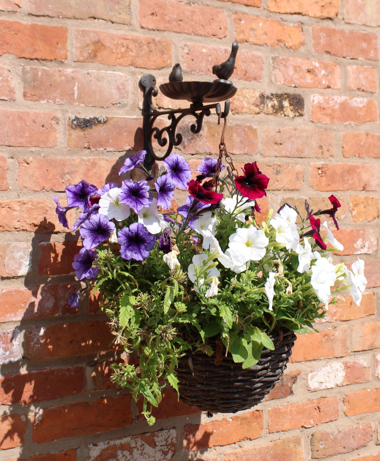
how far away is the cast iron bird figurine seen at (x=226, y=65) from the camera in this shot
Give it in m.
1.150
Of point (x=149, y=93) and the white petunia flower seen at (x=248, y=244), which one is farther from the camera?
point (x=149, y=93)
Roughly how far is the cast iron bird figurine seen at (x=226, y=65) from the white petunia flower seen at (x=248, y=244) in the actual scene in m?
0.326
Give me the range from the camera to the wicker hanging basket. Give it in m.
1.115
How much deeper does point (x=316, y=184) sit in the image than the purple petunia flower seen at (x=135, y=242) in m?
0.425
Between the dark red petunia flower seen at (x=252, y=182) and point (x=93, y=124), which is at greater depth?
point (x=93, y=124)
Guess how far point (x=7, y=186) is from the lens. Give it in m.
1.259
